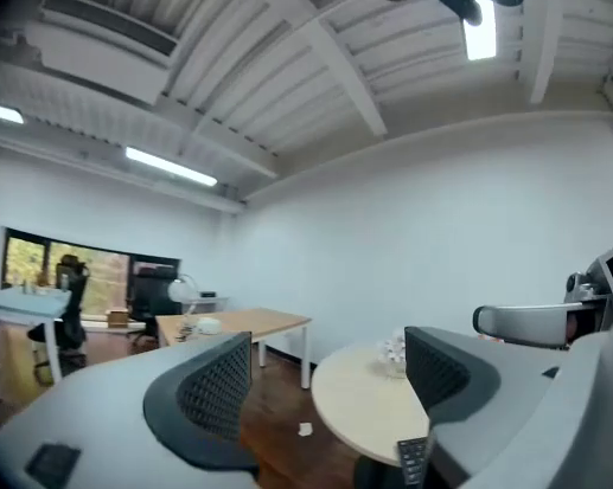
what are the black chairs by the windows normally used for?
sitting at a desk
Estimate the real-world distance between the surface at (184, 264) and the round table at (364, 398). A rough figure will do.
12 ft
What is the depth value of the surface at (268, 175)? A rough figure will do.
9 ft
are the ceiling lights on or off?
on
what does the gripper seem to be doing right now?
it seems to be held open near a round table, not gripping anything.
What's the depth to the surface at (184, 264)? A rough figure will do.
11 ft
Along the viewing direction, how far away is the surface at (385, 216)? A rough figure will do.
6 ft
